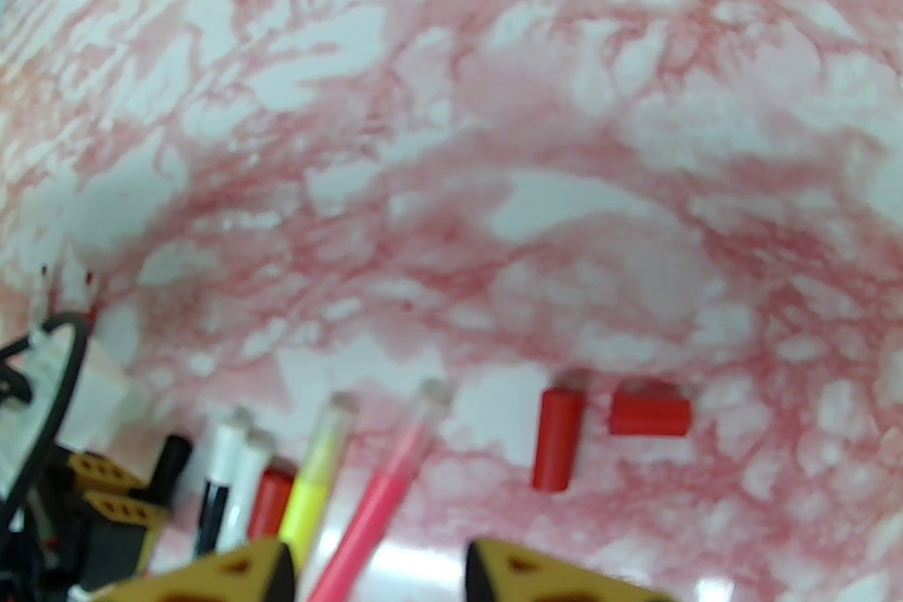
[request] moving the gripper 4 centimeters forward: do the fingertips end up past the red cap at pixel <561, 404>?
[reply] no
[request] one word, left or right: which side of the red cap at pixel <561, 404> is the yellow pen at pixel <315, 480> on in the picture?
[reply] left
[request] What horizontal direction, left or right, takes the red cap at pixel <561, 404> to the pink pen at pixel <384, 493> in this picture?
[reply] left
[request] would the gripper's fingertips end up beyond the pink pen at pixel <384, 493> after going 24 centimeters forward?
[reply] yes
